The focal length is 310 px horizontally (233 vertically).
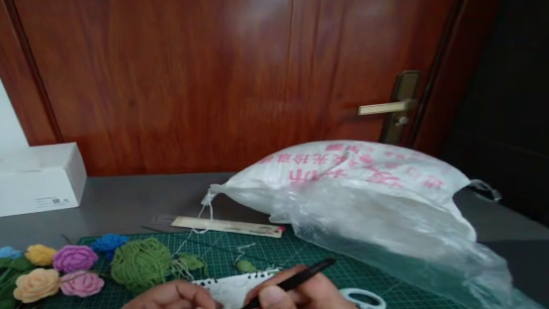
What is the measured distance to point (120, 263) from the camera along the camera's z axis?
0.351 m

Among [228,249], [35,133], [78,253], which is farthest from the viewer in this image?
[35,133]

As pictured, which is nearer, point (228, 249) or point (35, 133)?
point (228, 249)

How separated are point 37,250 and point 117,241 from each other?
0.116m

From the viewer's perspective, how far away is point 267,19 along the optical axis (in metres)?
0.749

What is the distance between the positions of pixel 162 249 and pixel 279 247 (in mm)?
193

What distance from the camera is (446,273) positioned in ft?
0.991

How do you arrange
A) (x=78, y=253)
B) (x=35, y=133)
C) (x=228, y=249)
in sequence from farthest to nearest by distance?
(x=35, y=133)
(x=228, y=249)
(x=78, y=253)

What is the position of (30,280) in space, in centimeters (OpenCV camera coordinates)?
(-31.3, 21.4, 32.2)

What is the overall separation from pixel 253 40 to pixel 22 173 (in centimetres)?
61.9

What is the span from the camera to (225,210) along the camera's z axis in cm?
88.3

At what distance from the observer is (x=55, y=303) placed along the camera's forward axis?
0.320 meters

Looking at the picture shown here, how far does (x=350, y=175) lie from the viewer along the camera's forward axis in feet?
1.480

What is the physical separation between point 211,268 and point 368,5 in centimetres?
76.4

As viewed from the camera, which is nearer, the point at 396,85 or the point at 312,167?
the point at 312,167

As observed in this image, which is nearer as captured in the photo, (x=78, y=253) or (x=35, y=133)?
(x=78, y=253)

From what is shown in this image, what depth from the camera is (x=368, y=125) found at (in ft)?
2.945

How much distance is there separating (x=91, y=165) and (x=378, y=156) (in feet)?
2.374

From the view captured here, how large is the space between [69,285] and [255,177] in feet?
1.069

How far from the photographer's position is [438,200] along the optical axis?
0.415 m

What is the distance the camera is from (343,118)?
879mm

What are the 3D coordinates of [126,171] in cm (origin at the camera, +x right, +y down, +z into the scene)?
(-42.0, 6.0, 83.2)

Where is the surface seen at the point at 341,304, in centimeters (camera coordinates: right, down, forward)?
(4.6, 13.6, 21.3)
